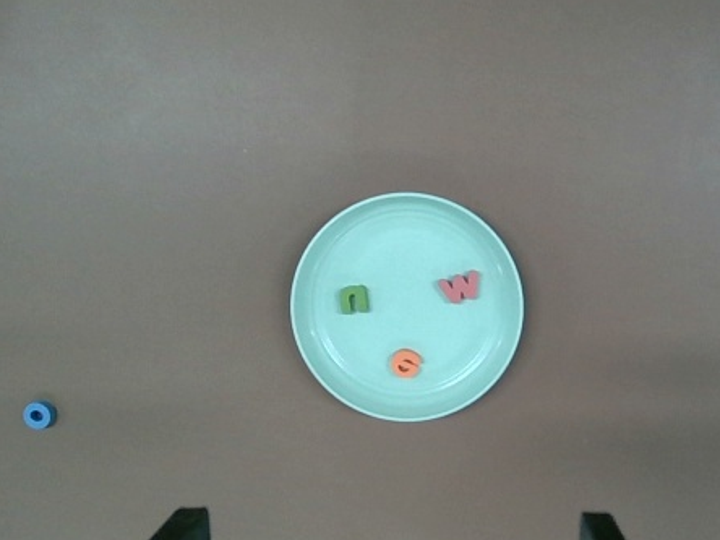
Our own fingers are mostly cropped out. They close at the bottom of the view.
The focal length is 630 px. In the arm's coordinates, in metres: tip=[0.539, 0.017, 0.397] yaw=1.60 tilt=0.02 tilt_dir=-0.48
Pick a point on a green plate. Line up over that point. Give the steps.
Green plate: pixel (406, 239)
Where the gripper would land: (429, 306)
Gap right in the picture ≈ -0.019 m
Gap up in the picture ≈ 0.060 m
Picture right, in the arm's axes = (cos(yaw), sin(yaw)) = (cos(1.60), sin(1.60)) = (-0.029, 1.000)
Picture up, in the arm's axes = (-sin(yaw), cos(yaw)) = (-1.000, -0.029)
Move = gap right × picture right + gap up × picture up = -0.019 × (-0.029, 1.000) + 0.060 × (-1.000, -0.029) = (-0.059, -0.021) m
Target = tip + move = (0.539, 0.017) + (-0.059, -0.021) = (0.480, -0.004) m
Distance to move = √((-0.059)² + (-0.021)²) = 0.063 m
Already lined up (within 0.02 m)? 0.063 ≥ 0.02, so no
